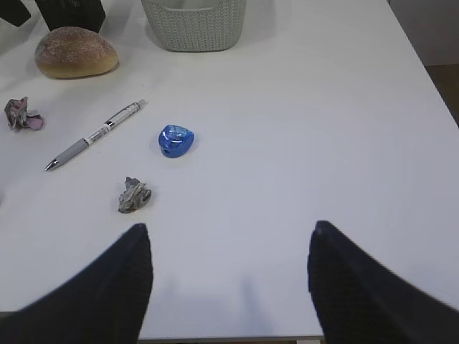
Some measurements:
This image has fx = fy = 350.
Need the left-right offset of the blue pencil sharpener wrt the fingertips.
A) 5.5 centimeters to the left B) 5.5 centimeters to the right
A)
Along the approach axis only, how far from the fingertips to the blue pencil sharpener?
A) 20.0 centimeters B) 9.7 centimeters C) 13.9 centimeters D) 28.6 centimeters
D)
